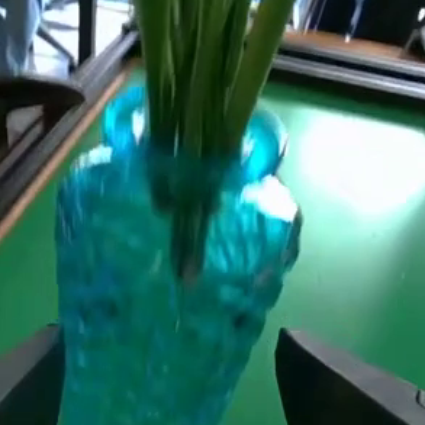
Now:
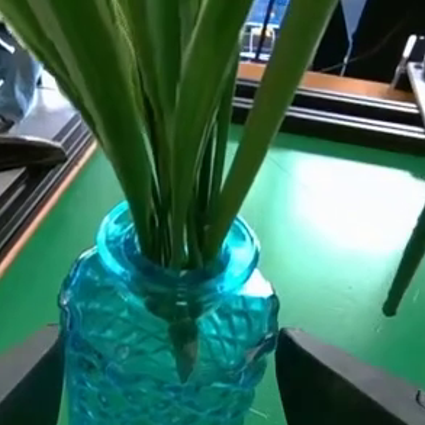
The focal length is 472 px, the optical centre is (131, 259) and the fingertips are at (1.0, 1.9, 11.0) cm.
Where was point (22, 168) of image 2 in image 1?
[38, 107]
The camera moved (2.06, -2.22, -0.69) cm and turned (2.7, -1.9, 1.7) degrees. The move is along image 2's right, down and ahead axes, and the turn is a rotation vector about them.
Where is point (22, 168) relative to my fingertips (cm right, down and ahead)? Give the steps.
Same point in image 1: (38, 107)
Lens distortion: small
Corrected for the turn = (38, 107) rotated by (-2.7, 1.9, -1.7) degrees = (51, 135)
Parallax in y = 135 - 168 = -33 px
Pixels from centre = 135 - 259 = -124 px
Depth = (focal length * move down - pixels from centre * move ahead) / parallax = (472 * (-2.22) - (-124) * (-0.69)) / (-33) = (-1047.84 - 85.56) / (-33) = -1133.4 / (-33) = 34.3 cm
Right of the camera = (x - centre x) * depth / focal length = (22 - 131) * 34.3 / 472 = -7.9 cm
Down from the camera = (y - centre y) * depth / focal length = (168 - 259) * 34.3 / 472 = -6.6 cm
From the fingertips = (right, down, depth) - fingertips = (-7.9, -6.6, 34.3) - (1.0, 1.9, 11.0) = (-8.9, -8.5, 23.3) cm
Between the fingers? no
